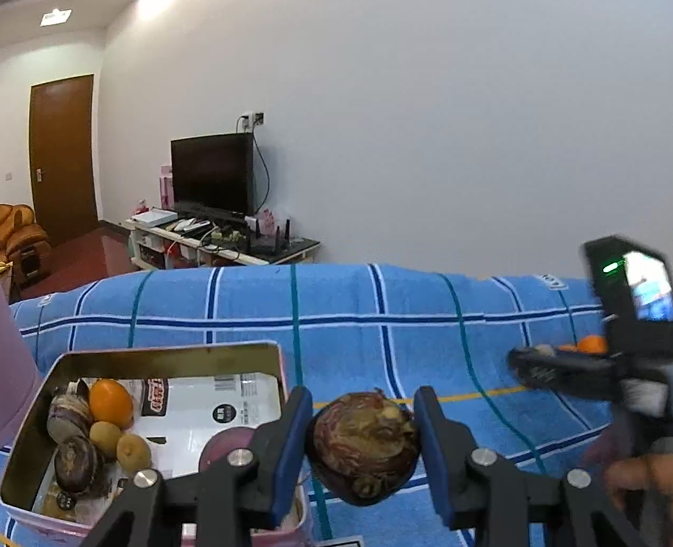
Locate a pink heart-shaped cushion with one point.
I can't tell, because I don't see any pink heart-shaped cushion.
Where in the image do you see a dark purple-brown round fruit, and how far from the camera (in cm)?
(364,447), 8.9 cm
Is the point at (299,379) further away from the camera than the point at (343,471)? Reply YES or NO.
YES
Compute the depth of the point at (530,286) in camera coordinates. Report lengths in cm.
33.0 cm
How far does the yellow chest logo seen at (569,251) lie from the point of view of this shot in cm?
I can't find the yellow chest logo in this picture.
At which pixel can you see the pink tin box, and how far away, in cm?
(170,354), 22.6 cm
